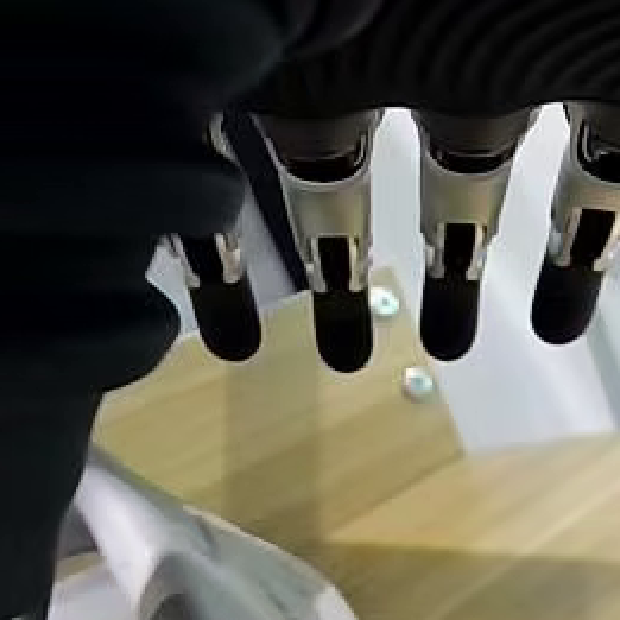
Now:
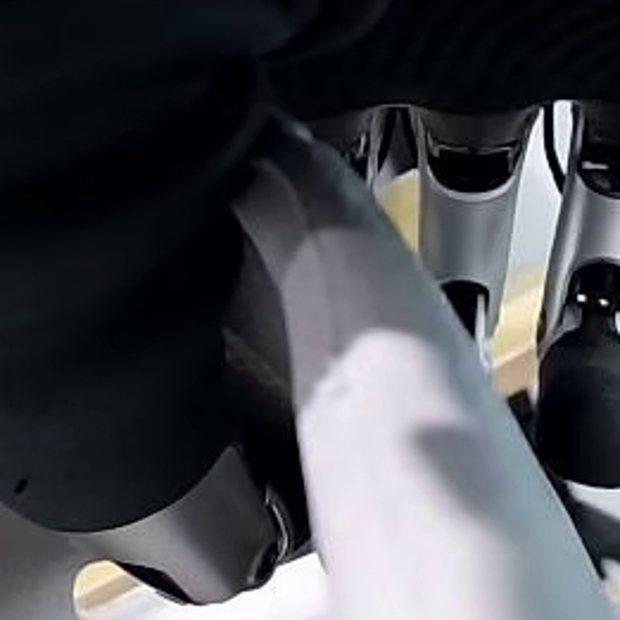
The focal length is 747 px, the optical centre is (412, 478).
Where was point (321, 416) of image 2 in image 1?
moved
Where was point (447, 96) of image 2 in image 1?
on the gripper
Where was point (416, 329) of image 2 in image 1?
moved
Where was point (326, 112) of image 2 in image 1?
on the gripper
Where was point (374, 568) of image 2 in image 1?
moved
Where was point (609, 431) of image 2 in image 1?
moved
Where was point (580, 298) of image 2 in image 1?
moved
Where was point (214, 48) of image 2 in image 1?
on the gripper
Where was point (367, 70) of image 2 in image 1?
on the gripper
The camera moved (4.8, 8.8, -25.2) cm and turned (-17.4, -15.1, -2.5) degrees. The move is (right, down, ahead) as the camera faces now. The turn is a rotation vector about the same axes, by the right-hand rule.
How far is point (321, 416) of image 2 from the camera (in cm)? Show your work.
Match in image 1: it moved, so can't triangulate
Depth ≈ 6.3 cm
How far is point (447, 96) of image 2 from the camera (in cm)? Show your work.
Match in image 1: it moves with the camera, so can't triangulate
Depth ≈ 8.0 cm
